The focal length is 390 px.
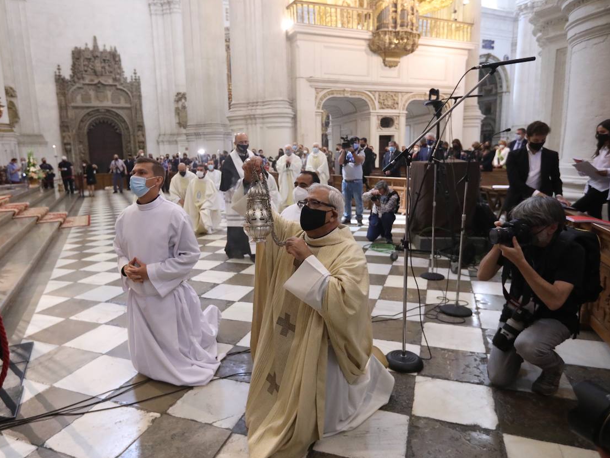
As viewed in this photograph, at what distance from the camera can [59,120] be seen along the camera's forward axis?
64.4ft

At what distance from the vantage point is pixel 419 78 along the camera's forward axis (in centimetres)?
1701

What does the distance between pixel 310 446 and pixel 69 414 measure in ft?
5.12

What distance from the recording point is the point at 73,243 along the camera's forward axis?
7.53 m

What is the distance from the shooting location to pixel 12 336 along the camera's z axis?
11.6 ft

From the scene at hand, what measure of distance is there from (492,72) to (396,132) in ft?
47.1

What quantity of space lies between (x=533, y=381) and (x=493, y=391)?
322 millimetres

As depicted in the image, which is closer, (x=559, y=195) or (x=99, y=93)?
(x=559, y=195)

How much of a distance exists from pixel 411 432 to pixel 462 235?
2.29 meters

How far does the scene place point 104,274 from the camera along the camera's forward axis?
5.46 metres

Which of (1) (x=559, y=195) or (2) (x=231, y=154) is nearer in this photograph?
(1) (x=559, y=195)

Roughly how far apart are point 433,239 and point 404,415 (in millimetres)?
2734

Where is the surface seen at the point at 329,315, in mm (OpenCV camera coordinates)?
(114, 413, 1896)

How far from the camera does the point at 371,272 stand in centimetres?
534

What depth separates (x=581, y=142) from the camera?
4.96m

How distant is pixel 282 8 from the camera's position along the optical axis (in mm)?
13188

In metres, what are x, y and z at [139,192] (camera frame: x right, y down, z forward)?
(-1.15, -0.25, 2.65)

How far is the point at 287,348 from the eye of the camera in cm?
219

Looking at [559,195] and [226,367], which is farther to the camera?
[559,195]

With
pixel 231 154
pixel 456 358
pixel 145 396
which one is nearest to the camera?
pixel 145 396

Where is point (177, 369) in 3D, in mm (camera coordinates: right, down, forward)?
(-921, 1013, 2789)

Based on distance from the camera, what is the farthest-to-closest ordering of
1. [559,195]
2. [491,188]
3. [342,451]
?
[491,188]
[559,195]
[342,451]

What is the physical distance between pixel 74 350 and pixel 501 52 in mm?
29914
